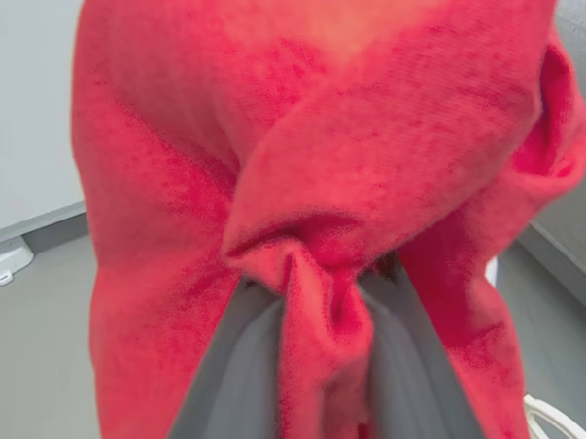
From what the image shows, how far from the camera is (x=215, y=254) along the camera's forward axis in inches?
3.90

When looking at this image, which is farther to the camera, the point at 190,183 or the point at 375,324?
the point at 190,183

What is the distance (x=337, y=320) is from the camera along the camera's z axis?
0.249 feet

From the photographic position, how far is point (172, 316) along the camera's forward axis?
0.352 ft

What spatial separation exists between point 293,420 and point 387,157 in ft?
0.14

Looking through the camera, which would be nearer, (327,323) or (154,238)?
(327,323)

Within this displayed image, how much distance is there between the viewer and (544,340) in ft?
1.86

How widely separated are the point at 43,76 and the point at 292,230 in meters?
0.58

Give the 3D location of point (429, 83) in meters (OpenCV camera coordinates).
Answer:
(0.020, -0.020, 0.068)

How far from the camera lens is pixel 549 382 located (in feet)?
1.75

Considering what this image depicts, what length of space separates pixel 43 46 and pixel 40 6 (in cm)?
4.4

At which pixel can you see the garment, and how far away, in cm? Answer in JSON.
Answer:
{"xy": [337, 42], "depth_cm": 7.5}

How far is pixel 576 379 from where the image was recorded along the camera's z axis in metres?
0.53

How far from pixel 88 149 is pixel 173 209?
0.085 feet

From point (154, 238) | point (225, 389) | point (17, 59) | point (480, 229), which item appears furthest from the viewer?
point (17, 59)

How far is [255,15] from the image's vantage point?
8.0 cm

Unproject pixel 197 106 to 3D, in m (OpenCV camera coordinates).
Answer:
(-0.017, -0.021, 0.088)

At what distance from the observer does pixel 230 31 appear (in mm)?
81
